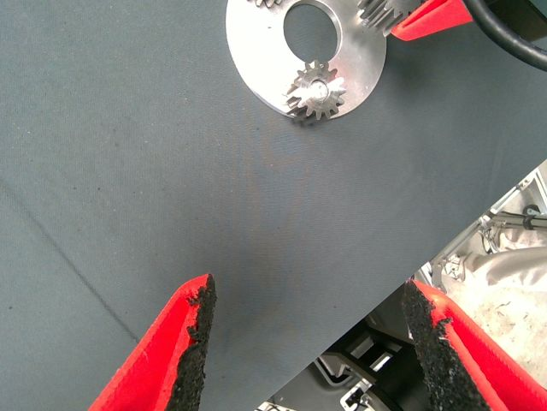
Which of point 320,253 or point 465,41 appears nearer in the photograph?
point 320,253

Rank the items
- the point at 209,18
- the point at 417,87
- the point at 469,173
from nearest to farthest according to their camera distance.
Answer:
the point at 209,18 < the point at 417,87 < the point at 469,173

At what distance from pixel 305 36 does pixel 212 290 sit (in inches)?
9.34

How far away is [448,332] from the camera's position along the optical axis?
0.076 meters

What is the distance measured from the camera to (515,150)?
35.3cm

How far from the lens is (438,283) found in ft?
3.903

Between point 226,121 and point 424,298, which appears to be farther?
point 226,121

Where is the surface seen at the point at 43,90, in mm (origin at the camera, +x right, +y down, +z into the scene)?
(-152, -76, 211)

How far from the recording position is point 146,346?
0.070 meters

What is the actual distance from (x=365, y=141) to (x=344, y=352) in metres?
0.635

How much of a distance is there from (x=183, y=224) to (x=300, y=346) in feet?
0.469

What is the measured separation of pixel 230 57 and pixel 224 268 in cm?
15.9

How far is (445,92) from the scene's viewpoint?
31.7 centimetres

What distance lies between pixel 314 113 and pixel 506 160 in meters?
0.229

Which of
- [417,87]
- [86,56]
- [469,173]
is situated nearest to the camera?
[86,56]

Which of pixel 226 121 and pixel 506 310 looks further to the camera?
pixel 506 310

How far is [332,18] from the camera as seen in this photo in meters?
0.265

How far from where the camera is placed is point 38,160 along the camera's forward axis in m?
0.212

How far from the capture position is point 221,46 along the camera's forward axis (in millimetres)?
245

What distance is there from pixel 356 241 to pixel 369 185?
5.1 cm

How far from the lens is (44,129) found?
21.3cm

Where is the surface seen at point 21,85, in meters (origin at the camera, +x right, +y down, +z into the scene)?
(-0.163, -0.078, 0.208)

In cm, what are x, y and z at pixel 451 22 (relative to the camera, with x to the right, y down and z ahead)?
(9.9, -10.7, 18.9)
